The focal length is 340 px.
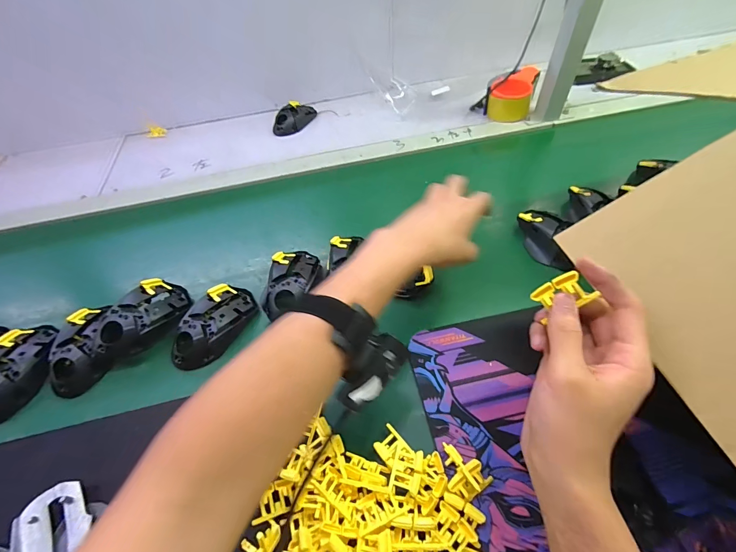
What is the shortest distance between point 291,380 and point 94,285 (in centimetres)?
107.9

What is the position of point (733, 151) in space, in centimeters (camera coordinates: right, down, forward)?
(27.7, -9.4, 26.0)

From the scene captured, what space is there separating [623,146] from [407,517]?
29.95 inches

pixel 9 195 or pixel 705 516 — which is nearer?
pixel 705 516

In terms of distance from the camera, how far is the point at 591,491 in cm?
21.9

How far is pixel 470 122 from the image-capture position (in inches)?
28.74

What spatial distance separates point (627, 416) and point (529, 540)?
0.473ft

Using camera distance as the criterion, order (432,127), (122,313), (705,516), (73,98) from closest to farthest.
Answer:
(705,516), (122,313), (432,127), (73,98)

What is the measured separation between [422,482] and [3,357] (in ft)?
1.621

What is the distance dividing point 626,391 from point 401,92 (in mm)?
775

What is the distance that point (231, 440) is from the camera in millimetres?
199

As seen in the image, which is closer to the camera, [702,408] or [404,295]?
[702,408]

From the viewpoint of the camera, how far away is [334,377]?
0.840 feet

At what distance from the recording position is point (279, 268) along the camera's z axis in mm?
464

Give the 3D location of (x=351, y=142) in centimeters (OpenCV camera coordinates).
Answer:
(-3.6, -29.5, 75.7)

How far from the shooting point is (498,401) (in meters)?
0.350

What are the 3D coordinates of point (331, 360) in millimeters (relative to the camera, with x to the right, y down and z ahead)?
(-26, 62, 252)

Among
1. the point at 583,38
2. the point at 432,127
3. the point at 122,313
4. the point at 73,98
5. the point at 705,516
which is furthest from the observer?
the point at 73,98

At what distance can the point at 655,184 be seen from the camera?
286 mm

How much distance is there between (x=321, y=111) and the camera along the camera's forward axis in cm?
79.7

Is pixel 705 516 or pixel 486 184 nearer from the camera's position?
pixel 705 516

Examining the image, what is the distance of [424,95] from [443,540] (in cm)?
82.2

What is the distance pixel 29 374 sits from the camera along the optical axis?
0.403 meters
